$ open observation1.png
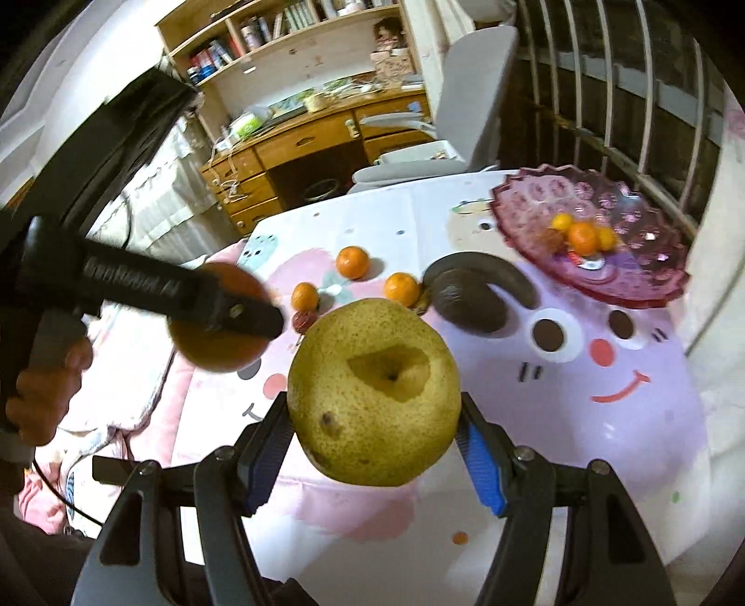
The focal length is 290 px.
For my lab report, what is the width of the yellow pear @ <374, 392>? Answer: 6.3cm.
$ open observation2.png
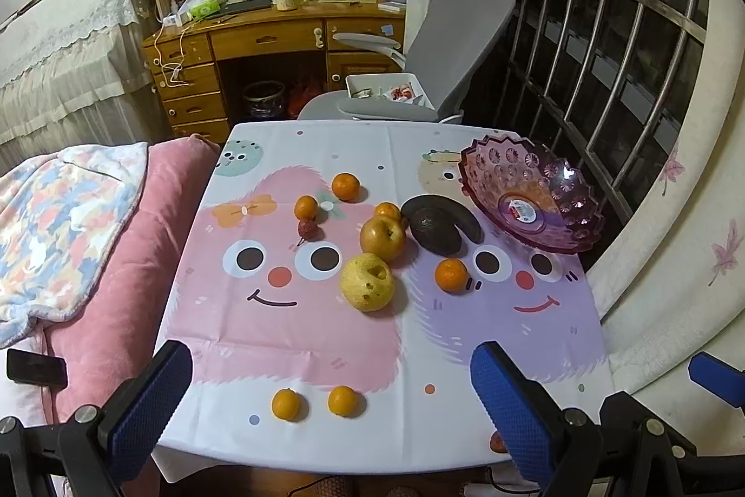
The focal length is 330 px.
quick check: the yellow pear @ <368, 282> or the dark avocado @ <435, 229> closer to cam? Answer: The yellow pear.
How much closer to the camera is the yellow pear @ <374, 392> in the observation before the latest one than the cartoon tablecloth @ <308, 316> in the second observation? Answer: 34.1cm.
